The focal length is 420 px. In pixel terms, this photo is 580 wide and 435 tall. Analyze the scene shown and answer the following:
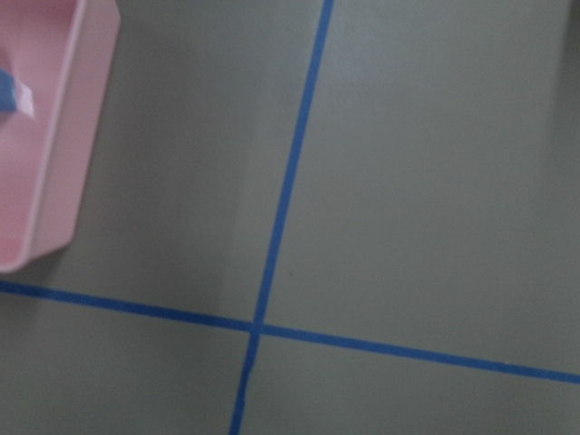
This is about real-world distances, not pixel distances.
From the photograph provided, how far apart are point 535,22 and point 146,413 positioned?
0.552m

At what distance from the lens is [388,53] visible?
0.417 m

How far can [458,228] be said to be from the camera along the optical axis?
427mm

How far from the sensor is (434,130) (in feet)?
1.389

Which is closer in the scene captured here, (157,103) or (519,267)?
(157,103)

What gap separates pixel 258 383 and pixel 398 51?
1.159 ft

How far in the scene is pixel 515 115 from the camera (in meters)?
0.435

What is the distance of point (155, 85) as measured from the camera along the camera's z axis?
0.386 m

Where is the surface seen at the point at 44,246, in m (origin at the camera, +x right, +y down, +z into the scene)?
(-0.180, 0.022, 0.306)

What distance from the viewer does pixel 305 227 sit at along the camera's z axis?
406 mm

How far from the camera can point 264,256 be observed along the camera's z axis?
400 mm

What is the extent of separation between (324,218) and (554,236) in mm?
248

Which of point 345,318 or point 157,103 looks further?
point 345,318

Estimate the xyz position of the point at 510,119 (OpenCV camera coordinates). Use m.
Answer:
(0.228, -0.101, 0.435)

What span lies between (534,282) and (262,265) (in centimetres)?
28.6

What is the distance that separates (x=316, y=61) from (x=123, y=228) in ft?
0.793

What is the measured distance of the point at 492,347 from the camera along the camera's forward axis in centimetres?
43.2

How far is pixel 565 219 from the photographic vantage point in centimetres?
44.3

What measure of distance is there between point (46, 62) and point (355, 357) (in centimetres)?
39.6

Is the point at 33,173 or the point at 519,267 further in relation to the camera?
the point at 519,267

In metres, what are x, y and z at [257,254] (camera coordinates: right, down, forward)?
(-0.032, 0.036, 0.399)
